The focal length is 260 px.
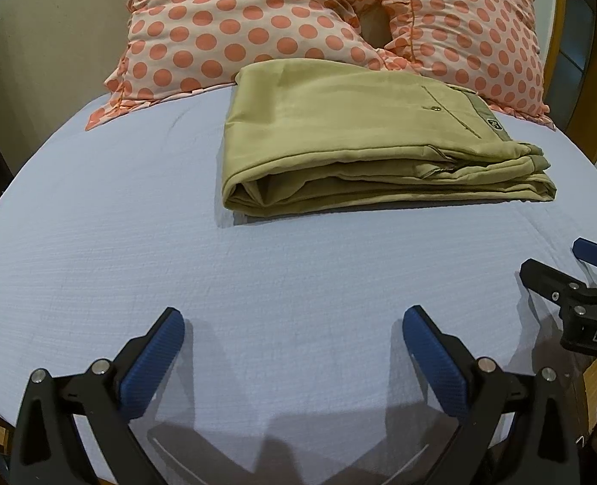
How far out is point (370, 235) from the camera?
0.144 m

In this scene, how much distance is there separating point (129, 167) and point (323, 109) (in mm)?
175

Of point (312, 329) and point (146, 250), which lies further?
point (146, 250)

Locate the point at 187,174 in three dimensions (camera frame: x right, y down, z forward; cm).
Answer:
(-8.2, -5.0, 17.7)

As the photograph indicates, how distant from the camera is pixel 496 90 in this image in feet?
1.028

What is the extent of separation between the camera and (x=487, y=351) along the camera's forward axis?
98 millimetres

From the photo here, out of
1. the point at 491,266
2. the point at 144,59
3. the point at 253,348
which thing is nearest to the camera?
the point at 253,348

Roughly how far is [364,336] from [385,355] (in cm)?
1.3

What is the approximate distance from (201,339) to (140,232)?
0.083 meters

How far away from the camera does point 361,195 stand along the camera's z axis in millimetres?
155

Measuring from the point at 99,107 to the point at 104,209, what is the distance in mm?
350

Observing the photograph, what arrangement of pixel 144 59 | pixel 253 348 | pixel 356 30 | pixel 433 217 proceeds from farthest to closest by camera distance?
pixel 356 30 > pixel 144 59 > pixel 433 217 > pixel 253 348

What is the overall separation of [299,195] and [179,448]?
0.473 feet

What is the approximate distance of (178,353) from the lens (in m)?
0.100

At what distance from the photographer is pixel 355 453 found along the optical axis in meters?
0.076

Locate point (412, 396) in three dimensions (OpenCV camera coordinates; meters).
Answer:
(0.048, 0.065, 0.090)

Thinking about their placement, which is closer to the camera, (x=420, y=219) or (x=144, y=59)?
(x=420, y=219)

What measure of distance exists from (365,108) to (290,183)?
5.04 inches

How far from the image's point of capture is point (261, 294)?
12.1cm

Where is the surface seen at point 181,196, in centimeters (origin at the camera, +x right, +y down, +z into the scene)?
(-7.9, -3.1, 16.2)

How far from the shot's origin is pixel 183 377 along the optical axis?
0.094m

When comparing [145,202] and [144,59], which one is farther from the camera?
[144,59]

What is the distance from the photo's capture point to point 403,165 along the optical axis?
14.3 cm
